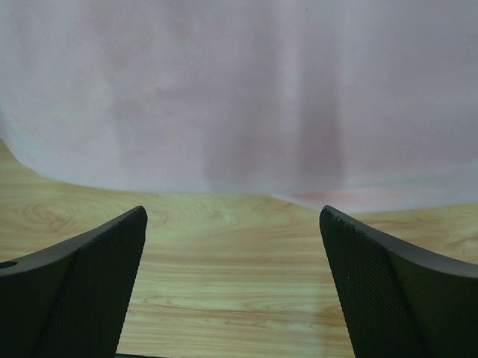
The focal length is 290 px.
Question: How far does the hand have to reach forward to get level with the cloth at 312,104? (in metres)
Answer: 0.099 metres ahead.

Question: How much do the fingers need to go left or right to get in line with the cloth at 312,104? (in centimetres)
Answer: 5.8 centimetres to the right to line up with the cloth at 312,104.

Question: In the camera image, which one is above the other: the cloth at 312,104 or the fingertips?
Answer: The cloth at 312,104 appears above the fingertips in the camera image.

